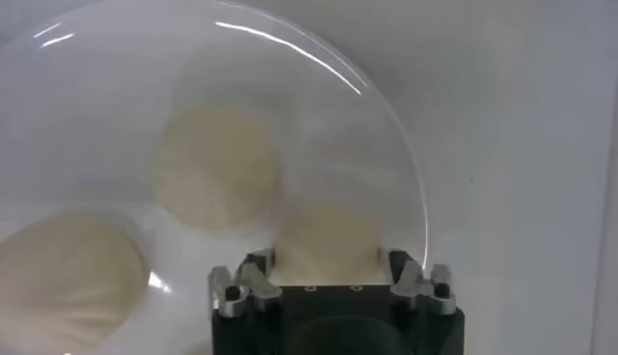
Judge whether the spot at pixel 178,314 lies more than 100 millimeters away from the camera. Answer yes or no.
Yes
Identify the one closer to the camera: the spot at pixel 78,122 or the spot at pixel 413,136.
The spot at pixel 78,122
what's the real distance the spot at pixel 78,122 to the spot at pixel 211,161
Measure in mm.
About 84 millimeters
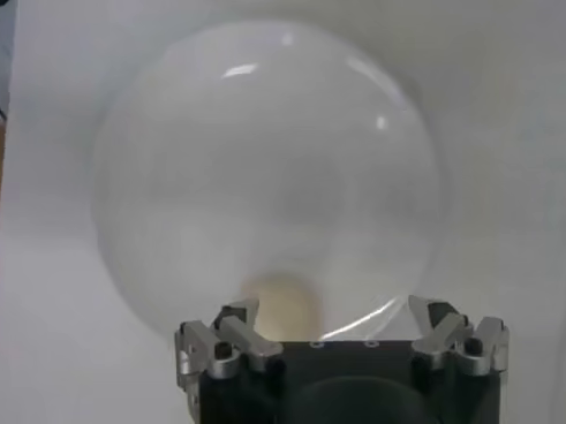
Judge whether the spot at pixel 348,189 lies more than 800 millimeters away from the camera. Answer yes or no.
No
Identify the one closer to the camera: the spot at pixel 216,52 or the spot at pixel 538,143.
The spot at pixel 216,52
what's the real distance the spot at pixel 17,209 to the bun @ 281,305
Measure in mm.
About 243 millimeters
